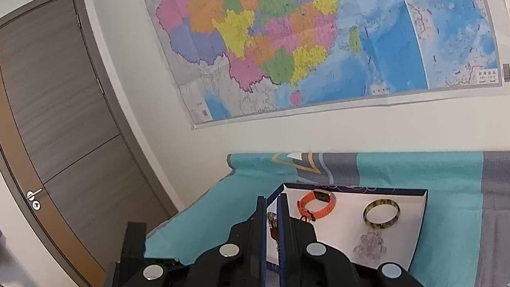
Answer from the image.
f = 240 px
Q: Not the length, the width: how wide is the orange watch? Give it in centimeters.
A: About 6.9 cm across.
